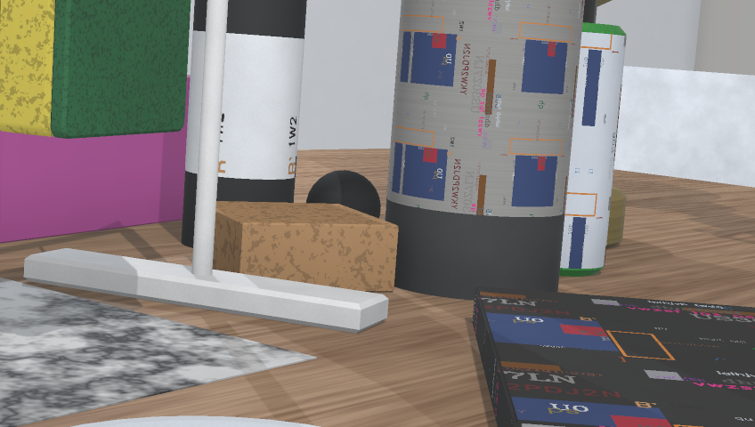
measured depth of the box at column 306, row 244 (centimetres): 59.6
point column 388, row 0 or point column 550, row 135 farther away: point column 388, row 0
point column 117, row 413 range from camera (centimetres): 38.9
point column 131, row 136 depth value (centimetres): 75.4
point column 236, row 133 camera depth (centimetres): 68.8
point column 469, row 261 depth estimate (centimetres): 61.0
point column 481, row 6 distance from viewpoint (centimetres): 59.6
